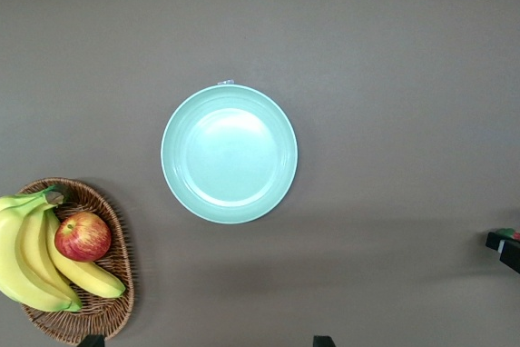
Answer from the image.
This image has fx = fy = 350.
When the gripper slides sideways to push the apple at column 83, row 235, which side of the gripper trails, right or left, from the camera's view?
Answer:
right
If the goal is to get the apple farther from the photo's vertical midline, should I tap its right or left side?
Answer:
right
